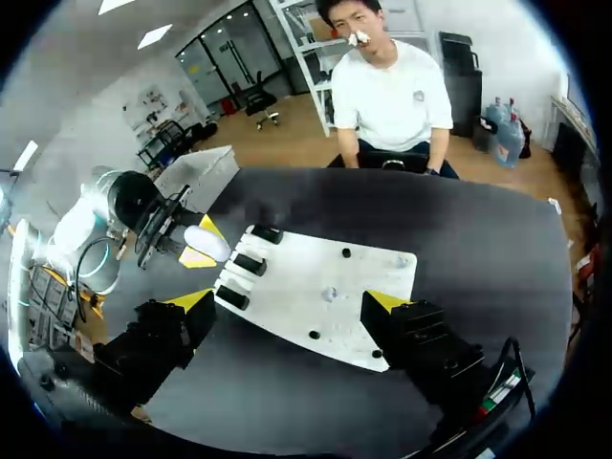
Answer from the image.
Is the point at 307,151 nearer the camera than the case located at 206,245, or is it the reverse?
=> That would be the case located at 206,245.
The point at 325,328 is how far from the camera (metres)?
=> Depth: 0.23 m.
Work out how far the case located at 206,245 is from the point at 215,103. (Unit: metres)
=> Looks like 4.89 m.
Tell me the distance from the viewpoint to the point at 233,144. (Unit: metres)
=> Estimated at 2.71 m.
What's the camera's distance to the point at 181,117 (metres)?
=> Depth: 3.39 m.
